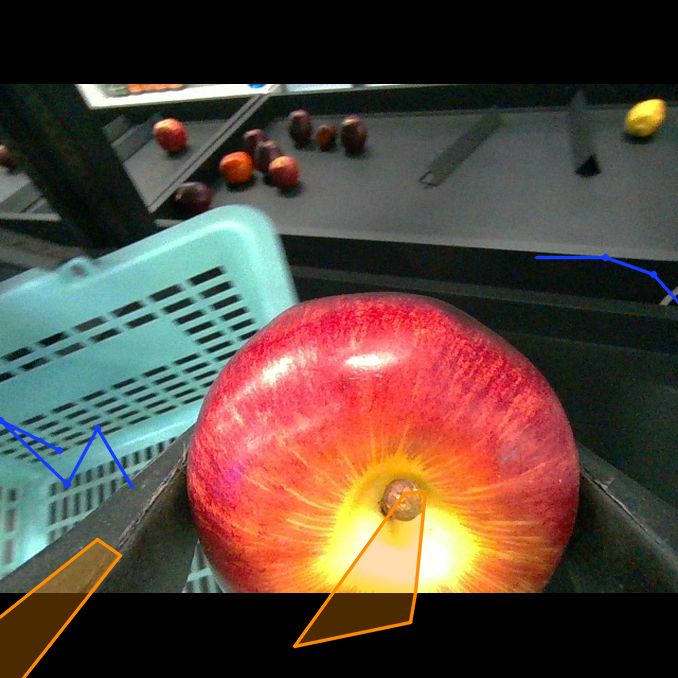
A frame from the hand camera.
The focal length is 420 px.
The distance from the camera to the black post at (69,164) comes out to 0.76 m.
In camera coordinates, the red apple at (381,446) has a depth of 0.06 m.
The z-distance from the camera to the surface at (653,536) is 0.06 m.
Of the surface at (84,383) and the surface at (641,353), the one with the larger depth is the surface at (641,353).
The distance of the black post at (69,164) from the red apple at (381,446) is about 0.92 m.
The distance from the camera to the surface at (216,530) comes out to 0.07 m.
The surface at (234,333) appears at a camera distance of 0.33 m.
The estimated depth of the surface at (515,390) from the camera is 0.07 m.
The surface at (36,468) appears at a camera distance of 0.39 m.
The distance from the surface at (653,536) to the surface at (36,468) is 0.47 m.
